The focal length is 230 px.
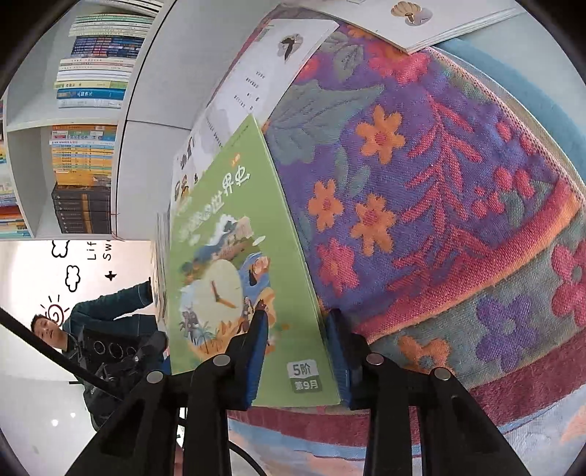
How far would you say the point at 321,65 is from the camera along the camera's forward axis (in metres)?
0.115

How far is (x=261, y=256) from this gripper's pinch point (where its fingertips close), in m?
0.047

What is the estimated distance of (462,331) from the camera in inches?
2.58

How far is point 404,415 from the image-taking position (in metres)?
0.048

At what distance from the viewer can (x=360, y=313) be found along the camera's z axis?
0.099m

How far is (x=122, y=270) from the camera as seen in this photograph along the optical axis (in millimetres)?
1511

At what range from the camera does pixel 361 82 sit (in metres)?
0.094

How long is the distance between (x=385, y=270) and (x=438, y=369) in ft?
0.155

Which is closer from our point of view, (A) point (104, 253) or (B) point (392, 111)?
(B) point (392, 111)

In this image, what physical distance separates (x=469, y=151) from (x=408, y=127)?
3.0 centimetres

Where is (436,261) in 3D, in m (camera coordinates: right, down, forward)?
(0.054, 0.001, 0.075)

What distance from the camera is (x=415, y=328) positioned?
0.262 feet

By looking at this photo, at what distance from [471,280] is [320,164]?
94mm

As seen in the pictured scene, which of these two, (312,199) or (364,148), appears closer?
(364,148)

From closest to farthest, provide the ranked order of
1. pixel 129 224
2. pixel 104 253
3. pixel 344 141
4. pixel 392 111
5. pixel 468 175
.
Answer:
pixel 468 175 < pixel 392 111 < pixel 344 141 < pixel 129 224 < pixel 104 253

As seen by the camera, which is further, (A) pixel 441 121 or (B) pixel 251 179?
(B) pixel 251 179

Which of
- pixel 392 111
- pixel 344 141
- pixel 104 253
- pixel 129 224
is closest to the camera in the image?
pixel 392 111

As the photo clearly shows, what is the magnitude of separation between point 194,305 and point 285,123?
0.170 metres

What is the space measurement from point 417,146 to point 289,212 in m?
0.082

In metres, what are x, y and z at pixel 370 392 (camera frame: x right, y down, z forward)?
(0.025, 0.044, 0.062)

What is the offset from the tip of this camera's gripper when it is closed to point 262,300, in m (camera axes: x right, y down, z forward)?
(-0.022, -0.010, 0.011)

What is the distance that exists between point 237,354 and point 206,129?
0.314m

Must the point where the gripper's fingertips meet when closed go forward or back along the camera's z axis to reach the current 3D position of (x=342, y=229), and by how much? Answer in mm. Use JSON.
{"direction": "back", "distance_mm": 21}

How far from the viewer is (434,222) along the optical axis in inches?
2.96

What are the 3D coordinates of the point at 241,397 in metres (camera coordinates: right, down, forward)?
(-0.017, 0.043, 0.059)

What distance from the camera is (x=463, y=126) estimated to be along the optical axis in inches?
2.40

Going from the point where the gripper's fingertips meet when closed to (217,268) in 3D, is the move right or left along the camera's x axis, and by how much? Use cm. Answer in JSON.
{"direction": "left", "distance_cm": 6.3}
